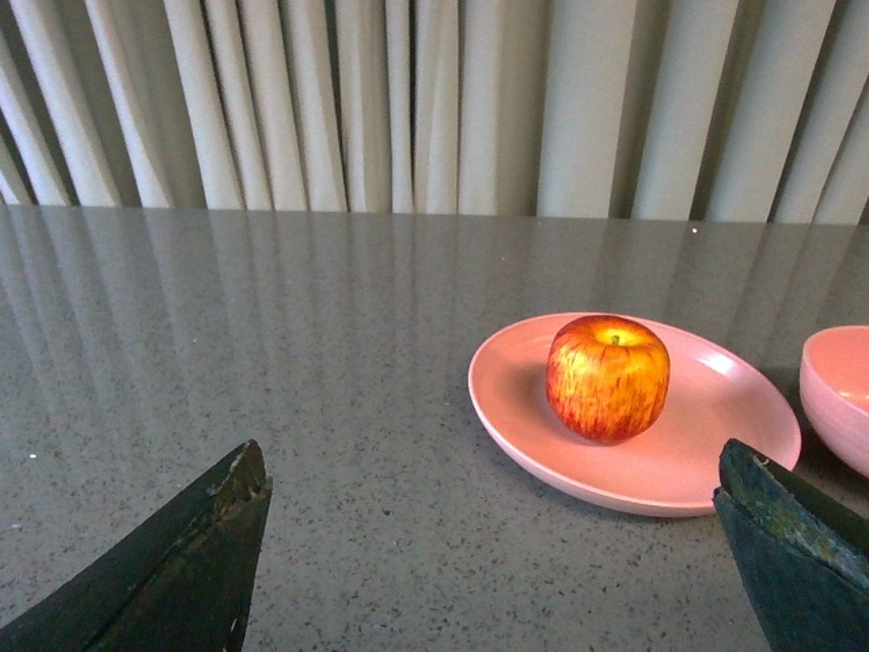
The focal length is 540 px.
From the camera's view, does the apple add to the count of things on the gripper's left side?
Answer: no
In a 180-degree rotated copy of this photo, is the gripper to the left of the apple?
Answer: no
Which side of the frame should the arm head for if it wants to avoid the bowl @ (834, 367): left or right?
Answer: left
